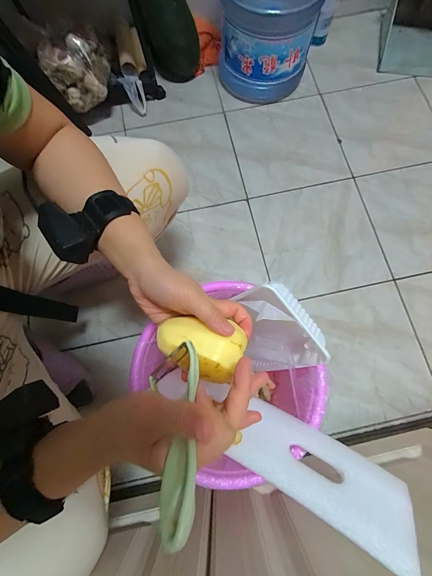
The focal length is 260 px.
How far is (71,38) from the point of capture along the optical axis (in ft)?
2.006

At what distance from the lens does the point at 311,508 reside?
238mm

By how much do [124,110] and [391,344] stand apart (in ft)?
3.207

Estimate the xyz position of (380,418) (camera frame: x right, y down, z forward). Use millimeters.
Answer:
(360, 286, 565)

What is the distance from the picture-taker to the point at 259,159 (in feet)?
2.373

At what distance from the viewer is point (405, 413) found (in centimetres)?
56.7

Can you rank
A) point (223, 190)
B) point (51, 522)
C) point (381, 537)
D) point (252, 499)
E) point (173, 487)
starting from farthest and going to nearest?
point (223, 190)
point (252, 499)
point (51, 522)
point (381, 537)
point (173, 487)

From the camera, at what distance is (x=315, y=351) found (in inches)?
12.45

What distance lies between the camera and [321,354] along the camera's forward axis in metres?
0.311

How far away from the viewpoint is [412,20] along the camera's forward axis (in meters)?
0.848

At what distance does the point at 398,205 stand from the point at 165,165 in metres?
0.636

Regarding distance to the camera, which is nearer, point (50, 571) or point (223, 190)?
point (50, 571)

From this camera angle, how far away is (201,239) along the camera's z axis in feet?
2.256

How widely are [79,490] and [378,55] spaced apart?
1267mm

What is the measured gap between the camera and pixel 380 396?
578 mm

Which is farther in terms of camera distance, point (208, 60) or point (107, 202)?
point (208, 60)

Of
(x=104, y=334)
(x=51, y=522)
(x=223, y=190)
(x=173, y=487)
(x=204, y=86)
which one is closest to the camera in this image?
(x=173, y=487)

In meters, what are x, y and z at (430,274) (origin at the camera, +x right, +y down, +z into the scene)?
(0.534, -0.032, 0.640)

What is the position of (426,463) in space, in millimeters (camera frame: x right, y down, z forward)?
(304, 255, 373)

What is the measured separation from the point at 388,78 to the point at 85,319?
113.9 centimetres

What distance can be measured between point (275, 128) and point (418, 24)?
2.075 ft

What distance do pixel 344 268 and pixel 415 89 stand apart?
64.4 centimetres

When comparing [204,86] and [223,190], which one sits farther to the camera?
[204,86]
